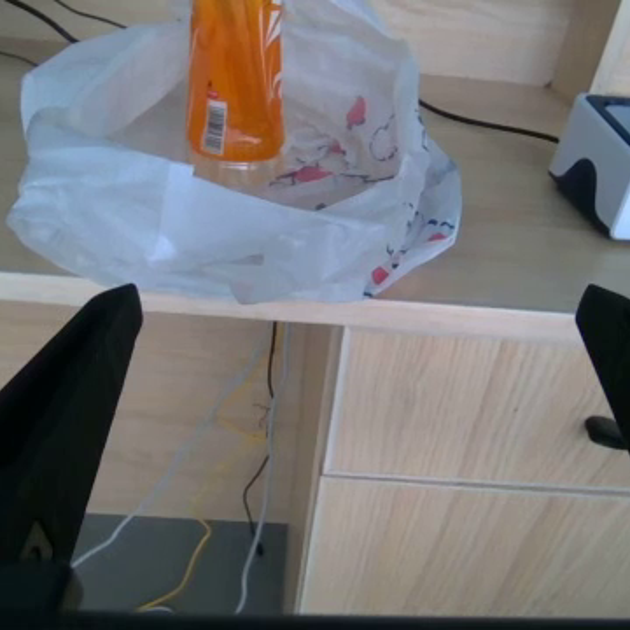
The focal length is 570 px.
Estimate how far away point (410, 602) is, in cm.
48.6
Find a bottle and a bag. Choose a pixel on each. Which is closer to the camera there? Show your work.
Bottle: pixel (235, 111), depth ≈ 37.3 cm
Bag: pixel (109, 84), depth ≈ 32.9 cm
Comparison: 32.9 < 37.3
Answer: bag
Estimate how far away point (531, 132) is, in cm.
54.7
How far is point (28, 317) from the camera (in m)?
0.910
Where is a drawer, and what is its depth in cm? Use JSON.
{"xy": [424, 550], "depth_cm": 44.4}
